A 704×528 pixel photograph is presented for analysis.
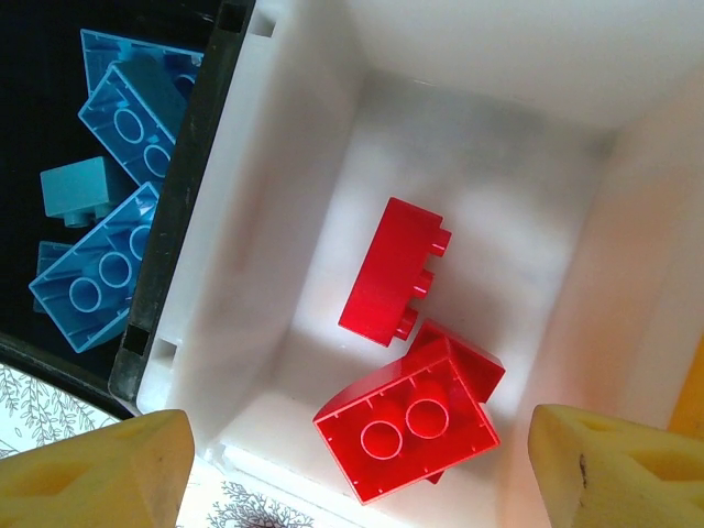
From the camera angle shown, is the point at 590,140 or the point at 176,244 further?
the point at 590,140

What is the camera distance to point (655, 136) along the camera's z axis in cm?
12.6

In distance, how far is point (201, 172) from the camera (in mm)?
112

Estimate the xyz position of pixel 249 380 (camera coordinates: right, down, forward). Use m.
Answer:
(-0.040, 0.043, 0.160)

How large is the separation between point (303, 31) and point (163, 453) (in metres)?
0.106

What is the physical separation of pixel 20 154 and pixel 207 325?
128 millimetres

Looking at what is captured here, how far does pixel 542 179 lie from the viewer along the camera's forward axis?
0.164 m

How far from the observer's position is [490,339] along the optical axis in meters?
0.168

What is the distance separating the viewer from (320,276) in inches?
7.17

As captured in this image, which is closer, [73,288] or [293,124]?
[293,124]

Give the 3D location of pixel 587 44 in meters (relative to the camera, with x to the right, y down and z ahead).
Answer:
(0.062, -0.058, 0.113)

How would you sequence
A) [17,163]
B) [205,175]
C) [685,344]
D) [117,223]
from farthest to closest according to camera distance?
[17,163] > [117,223] > [205,175] > [685,344]

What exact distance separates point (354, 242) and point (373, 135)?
0.045 metres

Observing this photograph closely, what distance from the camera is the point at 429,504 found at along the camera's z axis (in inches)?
5.62

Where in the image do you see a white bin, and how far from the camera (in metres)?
[275,165], 0.125 metres

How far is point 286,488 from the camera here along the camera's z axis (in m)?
0.143

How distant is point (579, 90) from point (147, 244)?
0.456 ft

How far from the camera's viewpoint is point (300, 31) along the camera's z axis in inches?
4.45
